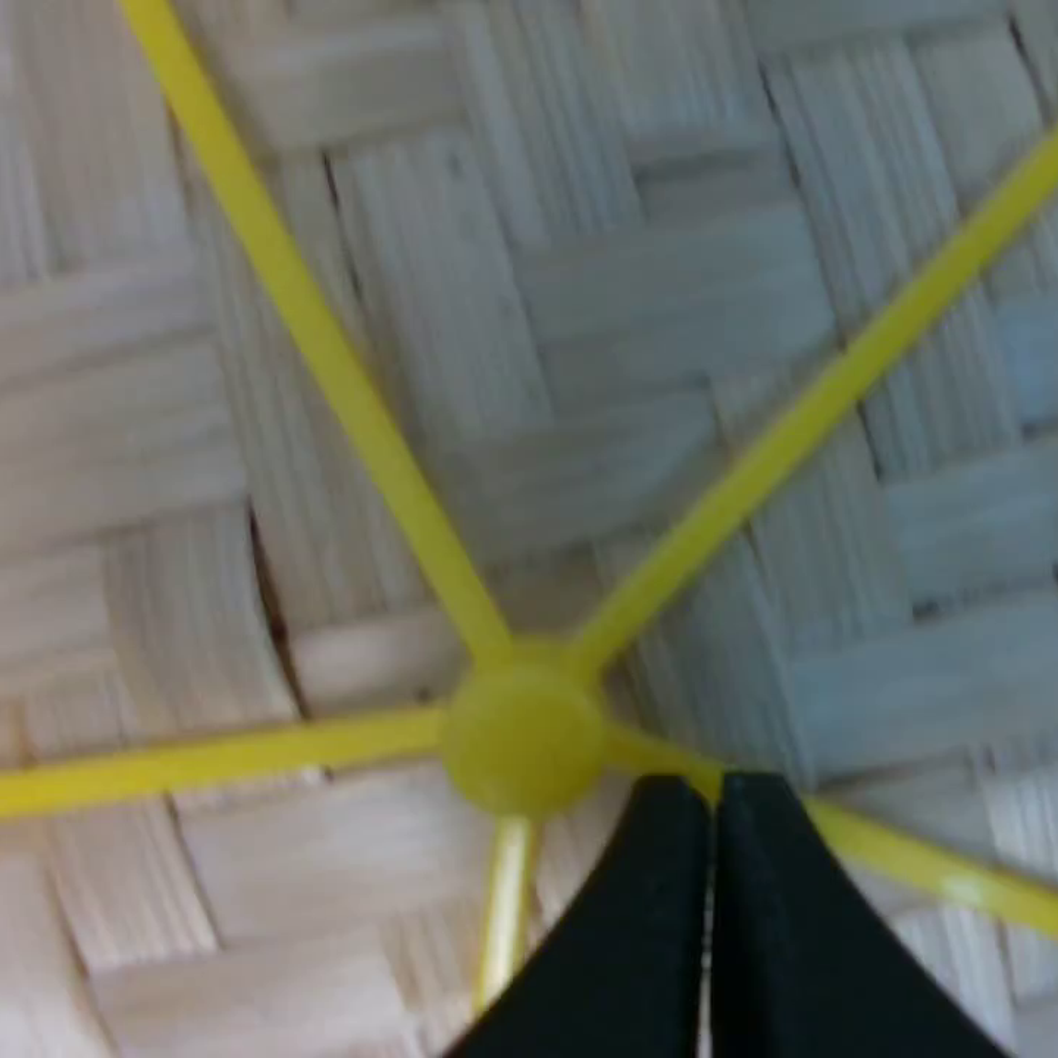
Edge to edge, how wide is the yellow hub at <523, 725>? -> Close to 1.4 centimeters.
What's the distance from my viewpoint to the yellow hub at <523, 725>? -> I'd say 11.3 centimeters.
